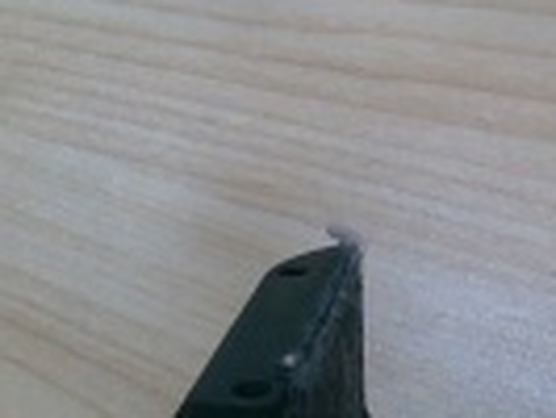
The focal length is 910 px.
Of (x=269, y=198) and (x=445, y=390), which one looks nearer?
(x=445, y=390)

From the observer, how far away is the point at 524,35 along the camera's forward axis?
0.551 ft

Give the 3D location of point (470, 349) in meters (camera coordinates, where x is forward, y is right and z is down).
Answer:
(0.135, 0.029, 0.021)

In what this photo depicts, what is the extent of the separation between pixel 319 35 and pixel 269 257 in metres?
0.048

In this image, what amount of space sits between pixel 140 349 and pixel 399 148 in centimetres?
5.4

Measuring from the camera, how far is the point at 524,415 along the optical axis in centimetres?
12.8

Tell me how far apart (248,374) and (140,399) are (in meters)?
0.066

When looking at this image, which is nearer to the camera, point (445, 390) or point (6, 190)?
point (445, 390)

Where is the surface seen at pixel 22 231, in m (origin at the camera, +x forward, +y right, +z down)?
(0.158, -0.039, 0.004)

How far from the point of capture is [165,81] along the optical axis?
0.564 ft

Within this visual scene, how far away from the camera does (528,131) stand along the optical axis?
156mm

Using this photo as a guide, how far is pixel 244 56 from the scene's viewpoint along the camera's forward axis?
0.173m

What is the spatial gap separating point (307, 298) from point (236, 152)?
0.241ft

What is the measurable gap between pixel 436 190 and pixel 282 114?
0.102 feet

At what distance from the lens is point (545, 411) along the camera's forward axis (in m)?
0.128

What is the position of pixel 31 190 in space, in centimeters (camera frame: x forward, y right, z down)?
(16.2, -3.9, -0.3)

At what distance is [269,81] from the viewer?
0.554 feet

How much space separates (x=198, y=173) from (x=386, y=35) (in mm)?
44

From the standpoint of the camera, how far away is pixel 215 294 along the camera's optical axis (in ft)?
0.480

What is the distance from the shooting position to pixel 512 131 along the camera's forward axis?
0.156 m

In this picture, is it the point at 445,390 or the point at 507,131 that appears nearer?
the point at 445,390
